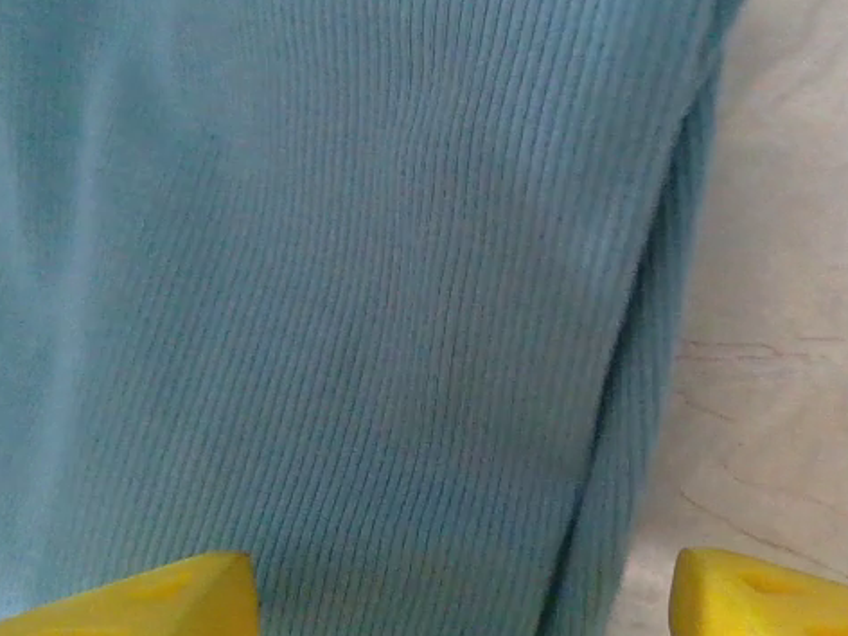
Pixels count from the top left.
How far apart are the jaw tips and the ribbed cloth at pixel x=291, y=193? 6.1 cm from the fingertips.
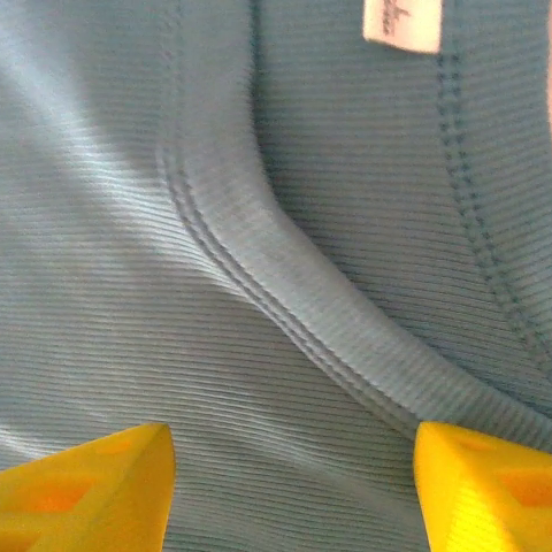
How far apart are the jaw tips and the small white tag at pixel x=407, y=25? 8.4 cm from the fingertips.
